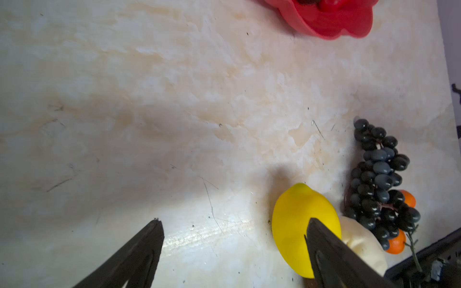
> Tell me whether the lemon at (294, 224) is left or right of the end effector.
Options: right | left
right
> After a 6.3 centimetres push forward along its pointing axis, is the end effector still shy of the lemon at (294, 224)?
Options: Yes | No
No
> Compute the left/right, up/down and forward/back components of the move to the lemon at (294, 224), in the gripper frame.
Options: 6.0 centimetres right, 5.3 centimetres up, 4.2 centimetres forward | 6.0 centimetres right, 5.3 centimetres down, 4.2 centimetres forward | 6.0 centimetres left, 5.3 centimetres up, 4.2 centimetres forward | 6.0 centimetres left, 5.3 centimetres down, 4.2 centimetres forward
6.0 centimetres right, 5.3 centimetres down, 4.2 centimetres forward
